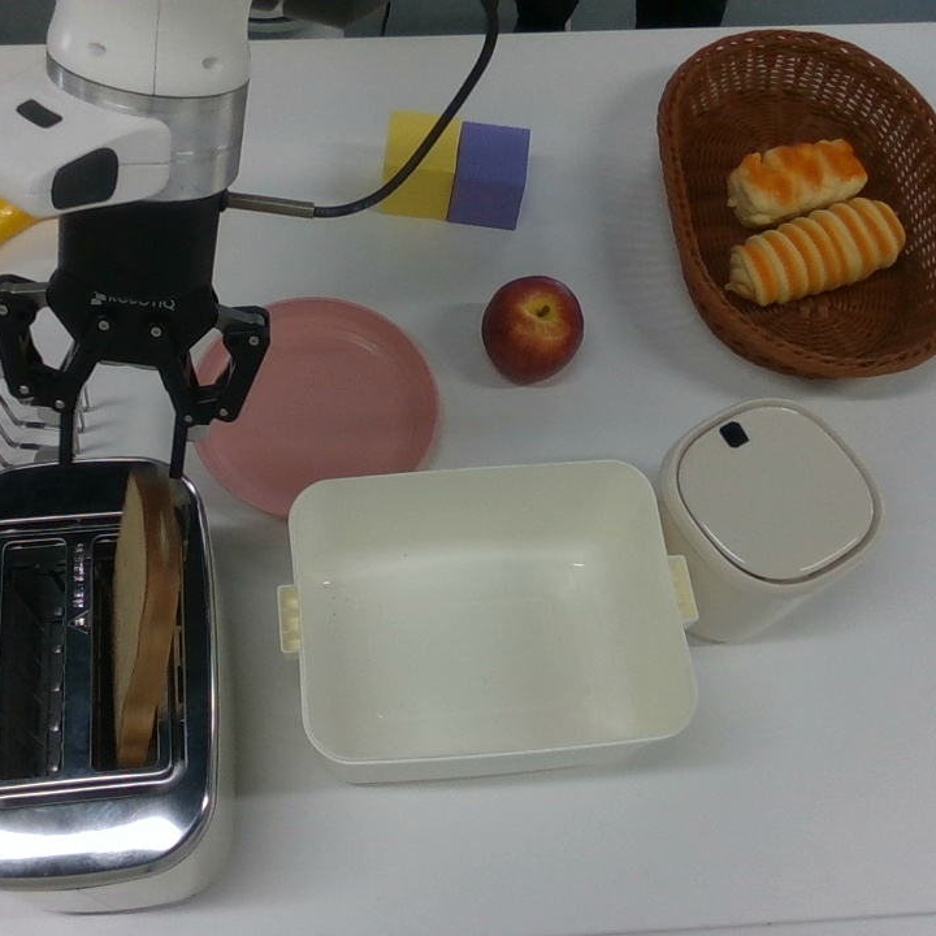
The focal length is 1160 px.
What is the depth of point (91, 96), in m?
0.48
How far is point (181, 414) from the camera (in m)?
0.61
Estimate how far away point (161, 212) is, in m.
0.52
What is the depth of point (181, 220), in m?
0.52
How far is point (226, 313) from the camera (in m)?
0.58
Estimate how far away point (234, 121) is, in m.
0.50
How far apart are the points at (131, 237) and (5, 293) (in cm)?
8.7
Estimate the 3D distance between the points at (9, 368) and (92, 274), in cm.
8.6
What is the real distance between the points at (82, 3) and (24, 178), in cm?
7.5
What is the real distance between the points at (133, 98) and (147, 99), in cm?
0.6
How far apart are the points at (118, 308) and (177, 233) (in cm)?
6.5
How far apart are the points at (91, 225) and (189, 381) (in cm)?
10.8
